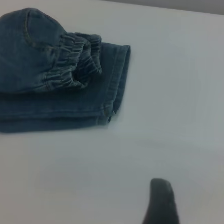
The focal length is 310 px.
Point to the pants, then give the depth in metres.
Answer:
(19, 73), 0.537 metres

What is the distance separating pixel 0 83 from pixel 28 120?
0.08 m

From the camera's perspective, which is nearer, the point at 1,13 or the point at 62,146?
the point at 62,146

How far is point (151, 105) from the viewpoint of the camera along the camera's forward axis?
56.8cm

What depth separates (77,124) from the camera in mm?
534

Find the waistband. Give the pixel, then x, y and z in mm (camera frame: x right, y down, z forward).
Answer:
(69, 61), at (-71, -85, 528)

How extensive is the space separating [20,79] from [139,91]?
21.6 centimetres

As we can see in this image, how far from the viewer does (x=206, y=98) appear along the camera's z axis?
574 mm

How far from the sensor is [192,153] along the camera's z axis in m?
0.51

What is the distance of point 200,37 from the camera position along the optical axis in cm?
67.6

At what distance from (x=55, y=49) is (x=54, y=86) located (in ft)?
0.26

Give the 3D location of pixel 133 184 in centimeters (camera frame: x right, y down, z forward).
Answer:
(3.4, 11.2, 47.9)

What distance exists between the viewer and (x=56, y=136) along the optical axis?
0.53 m

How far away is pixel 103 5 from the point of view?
76.1 cm

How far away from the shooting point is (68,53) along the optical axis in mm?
536

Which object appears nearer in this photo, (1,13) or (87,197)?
(87,197)

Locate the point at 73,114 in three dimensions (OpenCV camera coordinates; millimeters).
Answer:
(-65, 3, 523)

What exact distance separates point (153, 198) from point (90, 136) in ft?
0.49
